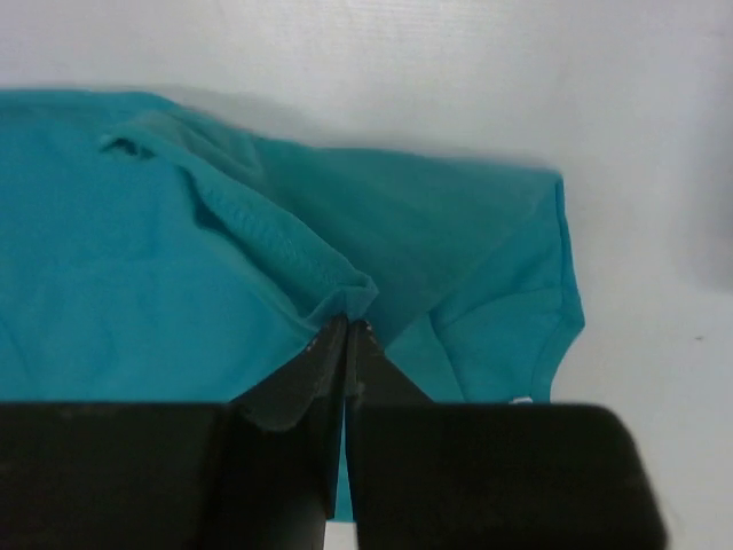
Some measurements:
the surface at (39,71) camera distance:
0.236 meters
the surface at (308,384) camera distance:
0.091 meters
the surface at (620,147) camera distance:
0.235 meters
